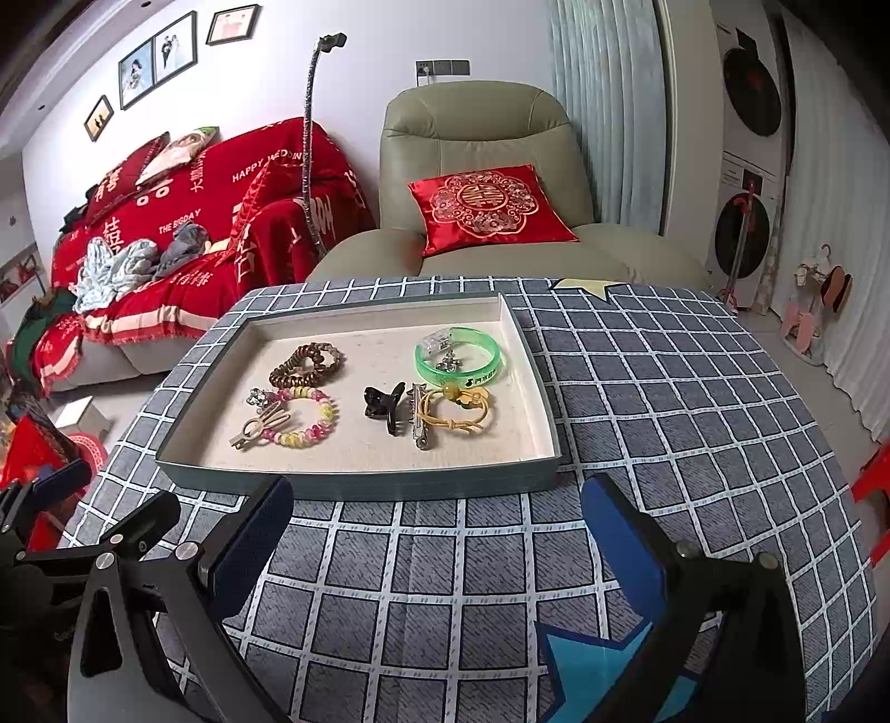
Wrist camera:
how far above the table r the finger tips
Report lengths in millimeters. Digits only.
78

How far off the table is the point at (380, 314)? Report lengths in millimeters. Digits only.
19

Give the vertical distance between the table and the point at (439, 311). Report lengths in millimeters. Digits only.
17

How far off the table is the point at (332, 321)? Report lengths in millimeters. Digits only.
17

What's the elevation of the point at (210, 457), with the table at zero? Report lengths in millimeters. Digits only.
0

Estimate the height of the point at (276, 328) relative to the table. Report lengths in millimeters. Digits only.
17

